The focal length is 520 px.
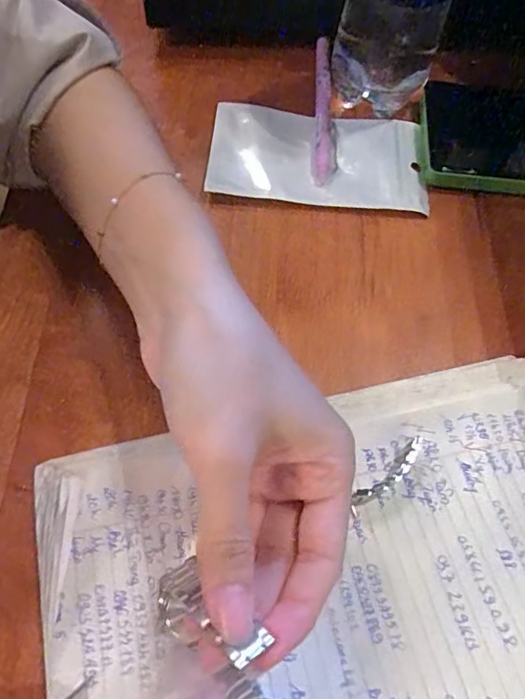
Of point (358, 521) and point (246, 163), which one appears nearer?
point (358, 521)

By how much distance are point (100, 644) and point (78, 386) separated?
117 millimetres

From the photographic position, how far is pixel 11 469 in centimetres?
24.0

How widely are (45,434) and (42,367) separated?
3.8cm

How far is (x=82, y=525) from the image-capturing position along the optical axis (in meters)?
0.215

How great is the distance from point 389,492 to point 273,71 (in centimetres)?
29.7

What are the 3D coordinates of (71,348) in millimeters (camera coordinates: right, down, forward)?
(-100, -1, 272)

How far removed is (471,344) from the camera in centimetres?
28.4

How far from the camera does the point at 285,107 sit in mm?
355

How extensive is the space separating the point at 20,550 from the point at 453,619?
182 mm

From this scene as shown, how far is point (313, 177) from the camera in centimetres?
32.8

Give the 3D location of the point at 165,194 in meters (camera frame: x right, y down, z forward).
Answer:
(-0.038, -0.061, 0.204)

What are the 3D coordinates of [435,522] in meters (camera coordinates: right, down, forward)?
(0.076, 0.076, 0.230)

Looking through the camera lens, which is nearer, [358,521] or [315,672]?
[315,672]

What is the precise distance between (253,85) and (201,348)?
0.269 meters

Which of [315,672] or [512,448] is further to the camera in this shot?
[512,448]

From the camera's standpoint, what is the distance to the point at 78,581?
0.688 feet

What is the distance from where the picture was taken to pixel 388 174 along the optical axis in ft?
1.072

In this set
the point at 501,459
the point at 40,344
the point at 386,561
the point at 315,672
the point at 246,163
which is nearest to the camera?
the point at 315,672

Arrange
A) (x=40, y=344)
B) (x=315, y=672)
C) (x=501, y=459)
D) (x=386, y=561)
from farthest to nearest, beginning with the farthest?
1. (x=40, y=344)
2. (x=501, y=459)
3. (x=386, y=561)
4. (x=315, y=672)

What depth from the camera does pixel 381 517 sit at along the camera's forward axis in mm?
232

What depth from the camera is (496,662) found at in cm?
19.7

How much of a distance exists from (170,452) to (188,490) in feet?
0.068
